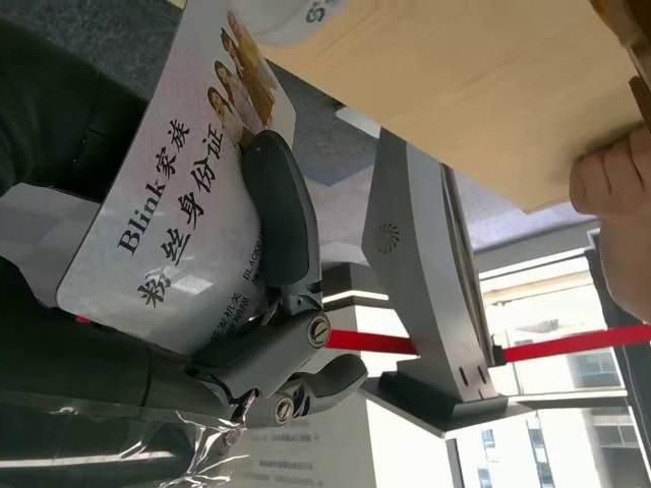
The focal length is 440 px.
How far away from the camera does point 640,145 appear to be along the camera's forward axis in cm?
38.8

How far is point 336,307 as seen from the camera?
359.4 centimetres

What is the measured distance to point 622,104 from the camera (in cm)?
34.2

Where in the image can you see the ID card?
[167, 203]

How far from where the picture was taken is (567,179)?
0.466 metres

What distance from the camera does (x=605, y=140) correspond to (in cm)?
39.7

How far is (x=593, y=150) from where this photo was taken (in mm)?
411

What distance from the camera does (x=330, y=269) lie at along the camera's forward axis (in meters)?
3.642
